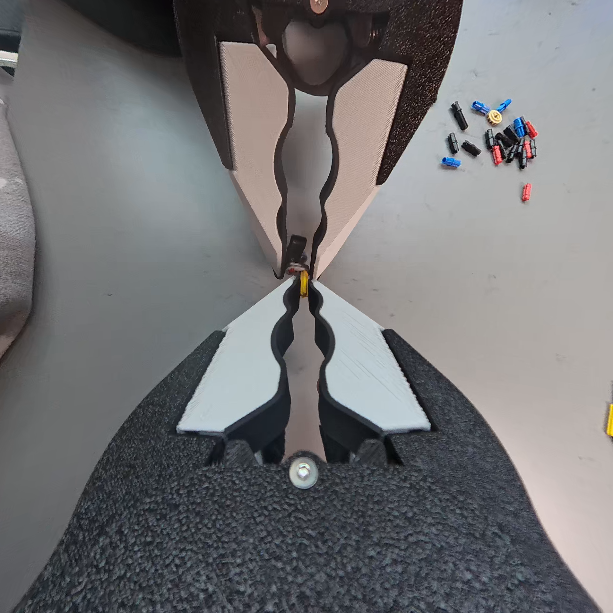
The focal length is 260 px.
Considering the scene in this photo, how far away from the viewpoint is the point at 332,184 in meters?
0.118

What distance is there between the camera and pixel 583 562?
0.582 feet

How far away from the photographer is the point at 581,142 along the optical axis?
9.59 inches

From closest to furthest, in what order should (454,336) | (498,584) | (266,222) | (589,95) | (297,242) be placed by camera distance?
(498,584) < (266,222) < (297,242) < (454,336) < (589,95)

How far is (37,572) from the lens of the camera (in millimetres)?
127

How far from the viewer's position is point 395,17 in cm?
8.4

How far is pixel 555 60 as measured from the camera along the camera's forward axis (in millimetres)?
255

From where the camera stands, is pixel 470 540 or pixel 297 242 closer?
pixel 470 540

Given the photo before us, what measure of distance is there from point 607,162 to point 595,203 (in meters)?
0.051

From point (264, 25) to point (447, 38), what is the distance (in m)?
0.062

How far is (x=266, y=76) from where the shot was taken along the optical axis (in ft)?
0.310

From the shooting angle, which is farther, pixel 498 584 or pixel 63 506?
pixel 63 506

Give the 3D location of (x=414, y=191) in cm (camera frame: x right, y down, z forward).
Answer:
(8.5, -9.0, 20.2)

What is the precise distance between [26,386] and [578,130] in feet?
1.549

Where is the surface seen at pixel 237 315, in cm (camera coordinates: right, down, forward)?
(-4.4, 0.5, 16.4)

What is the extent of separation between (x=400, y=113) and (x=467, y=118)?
7.21 inches

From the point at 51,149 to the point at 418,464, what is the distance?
24.7 centimetres

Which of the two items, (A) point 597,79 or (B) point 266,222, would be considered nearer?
(B) point 266,222

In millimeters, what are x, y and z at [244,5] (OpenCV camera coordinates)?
(-20, -97, 83)

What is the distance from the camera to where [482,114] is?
22.7cm

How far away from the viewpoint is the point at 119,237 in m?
0.159

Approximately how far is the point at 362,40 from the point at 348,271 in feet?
0.379

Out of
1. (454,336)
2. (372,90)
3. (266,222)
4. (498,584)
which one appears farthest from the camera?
(454,336)
